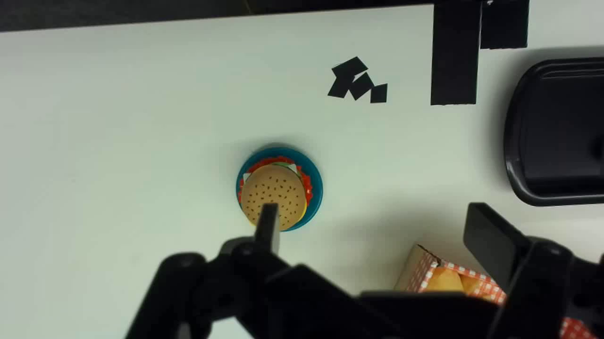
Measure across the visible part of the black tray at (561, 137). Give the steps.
Real size ~ 15.6 cm
Edges: (553, 59), (553, 205)
Size in the image = 205 - 59 = 146 px
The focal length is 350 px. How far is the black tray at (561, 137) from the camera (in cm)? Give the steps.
Distance = focal length * real size / size in the image = 350 * 15.6 / 146 = 37.4 cm
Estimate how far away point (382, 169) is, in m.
0.408
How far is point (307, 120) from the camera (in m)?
0.398
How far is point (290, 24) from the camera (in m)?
0.379
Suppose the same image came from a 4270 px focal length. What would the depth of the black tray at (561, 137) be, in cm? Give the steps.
Distance = focal length * real size / size in the image = 4270 * 15.6 / 146 = 456.2 cm
